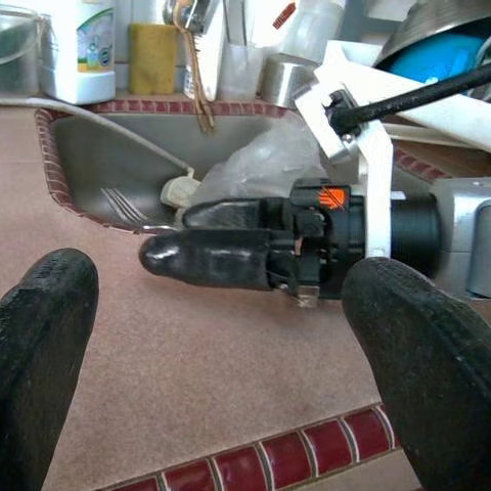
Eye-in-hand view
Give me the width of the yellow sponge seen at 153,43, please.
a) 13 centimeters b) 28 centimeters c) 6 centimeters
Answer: c)
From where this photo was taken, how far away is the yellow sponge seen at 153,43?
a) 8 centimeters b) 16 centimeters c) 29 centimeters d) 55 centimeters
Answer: d)
